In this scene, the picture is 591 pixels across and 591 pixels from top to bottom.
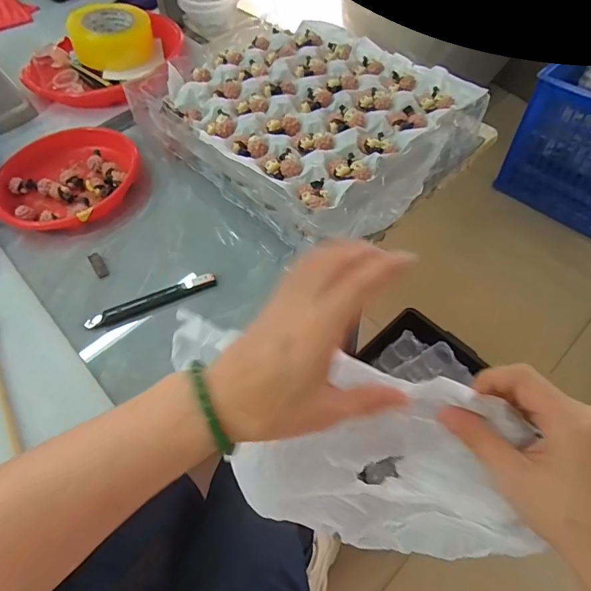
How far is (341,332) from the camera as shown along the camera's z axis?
0.748 feet

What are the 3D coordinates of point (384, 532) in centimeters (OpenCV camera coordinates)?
(6.4, 17.0, 30.1)

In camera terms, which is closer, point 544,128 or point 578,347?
point 578,347

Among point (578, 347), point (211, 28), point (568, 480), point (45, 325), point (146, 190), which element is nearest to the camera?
point (568, 480)

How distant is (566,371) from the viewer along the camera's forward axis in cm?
118.7

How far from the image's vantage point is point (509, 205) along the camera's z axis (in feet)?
5.788

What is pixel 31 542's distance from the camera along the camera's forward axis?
21.2cm

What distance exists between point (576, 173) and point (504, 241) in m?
0.457

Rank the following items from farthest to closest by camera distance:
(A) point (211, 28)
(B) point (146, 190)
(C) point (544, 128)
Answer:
1. (C) point (544, 128)
2. (A) point (211, 28)
3. (B) point (146, 190)

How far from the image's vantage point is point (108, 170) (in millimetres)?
538

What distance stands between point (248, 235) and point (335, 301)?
270 mm

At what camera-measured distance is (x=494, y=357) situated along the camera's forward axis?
119.2 cm

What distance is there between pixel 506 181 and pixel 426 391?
5.332ft

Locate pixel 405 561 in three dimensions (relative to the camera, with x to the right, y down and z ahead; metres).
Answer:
(0.249, 0.602, 0.952)

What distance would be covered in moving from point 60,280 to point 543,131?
1.528 m

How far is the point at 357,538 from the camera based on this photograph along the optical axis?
310 millimetres

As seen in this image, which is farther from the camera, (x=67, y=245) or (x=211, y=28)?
(x=211, y=28)

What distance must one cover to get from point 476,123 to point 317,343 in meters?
0.385

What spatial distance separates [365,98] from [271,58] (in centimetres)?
15.1

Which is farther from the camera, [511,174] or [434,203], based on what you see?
[434,203]

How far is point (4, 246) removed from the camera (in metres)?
0.496

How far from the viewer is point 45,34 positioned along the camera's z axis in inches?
34.04

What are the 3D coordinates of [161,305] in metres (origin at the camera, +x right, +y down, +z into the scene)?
(-0.139, 0.011, 0.437)
